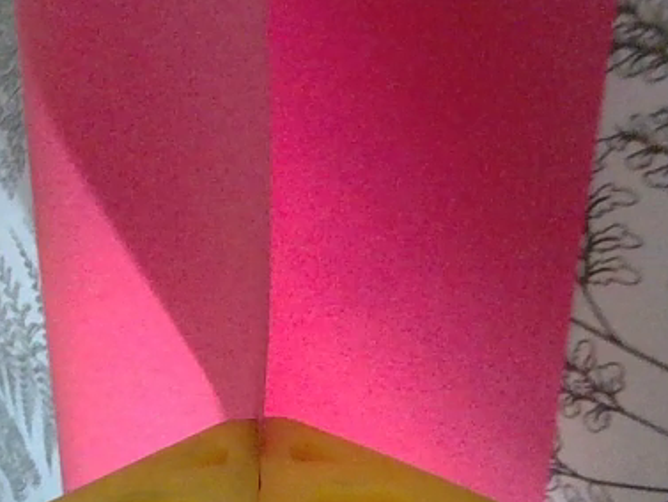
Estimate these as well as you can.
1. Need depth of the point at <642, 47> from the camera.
about 73 millimeters
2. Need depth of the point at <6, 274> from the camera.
about 246 millimeters
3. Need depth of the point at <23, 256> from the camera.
about 225 millimeters
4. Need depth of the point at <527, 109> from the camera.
about 83 millimeters
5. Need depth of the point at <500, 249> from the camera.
about 91 millimeters
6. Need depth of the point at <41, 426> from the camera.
about 261 millimeters
